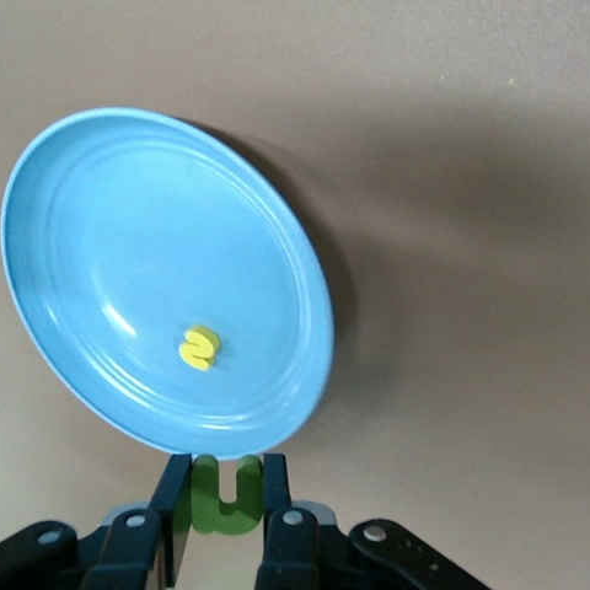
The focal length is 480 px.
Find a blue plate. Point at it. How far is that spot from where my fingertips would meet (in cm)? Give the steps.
Where the fingertips would meet: at (225, 480), depth ≈ 16.4 cm
Blue plate: at (144, 234), depth ≈ 25.0 cm
Forward = object depth − fingertip depth = 25.0 − 16.4 = 8.6 cm
Right of the fingertips ≈ -4.8 cm
Down from the fingertips ≈ -9.7 cm
Distance = √(forward² + right² + down²) = √(8.6² + (-4.8)² + (-9.7)²) = 13.8 cm
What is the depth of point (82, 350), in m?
0.299
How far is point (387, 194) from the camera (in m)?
0.200
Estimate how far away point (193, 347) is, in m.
0.263
